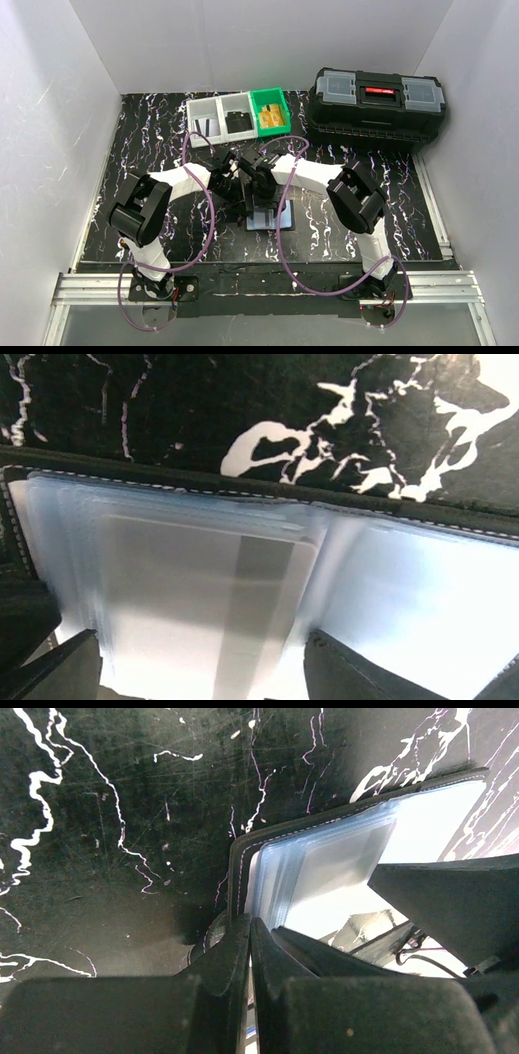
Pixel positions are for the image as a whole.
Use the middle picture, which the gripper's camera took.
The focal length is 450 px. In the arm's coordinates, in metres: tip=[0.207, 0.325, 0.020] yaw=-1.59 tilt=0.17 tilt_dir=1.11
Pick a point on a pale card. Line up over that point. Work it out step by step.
Pale card: pixel (203, 608)
Spot straight below the gripper: (201, 638)
Gap right in the picture ≈ 0.001 m
Gap up in the picture ≈ 0.017 m
Picture right, in the arm's axes = (cos(yaw), sin(yaw)) = (cos(-1.59), sin(-1.59)) = (-0.019, -1.000)
Picture up, in the arm's axes = (-sin(yaw), cos(yaw)) = (1.000, -0.019)
Move = gap right * picture right + gap up * picture up = 0.001 * (-0.019, -1.000) + 0.017 * (1.000, -0.019) = (0.017, -0.001) m
New position = tip + move = (0.207, 0.325) + (0.017, -0.001) = (0.224, 0.324) m
Distance to move = sqrt(0.017^2 + (-0.001)^2) = 0.017 m
Lined up before moving (within 0.02 m)? 0.017 < 0.02, so yes
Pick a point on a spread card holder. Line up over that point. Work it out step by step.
Spread card holder: pixel (452, 587)
Spot straight below the gripper: (201, 638)
Gap right in the picture ≈ 0.068 m
Gap up in the picture ≈ 0.032 m
Picture right, in the arm's axes = (cos(yaw), sin(yaw)) = (cos(-1.59), sin(-1.59)) = (-0.019, -1.000)
Picture up, in the arm's axes = (-sin(yaw), cos(yaw)) = (1.000, -0.019)
Move = gap right * picture right + gap up * picture up = 0.068 * (-0.019, -1.000) + 0.032 * (1.000, -0.019) = (0.031, -0.069) m
New position = tip + move = (0.207, 0.325) + (0.031, -0.069) = (0.238, 0.256) m
Distance to move = sqrt(0.031^2 + (-0.069)^2) = 0.076 m
Lined up before moving (within 0.02 m)? 0.076 >= 0.02, so no
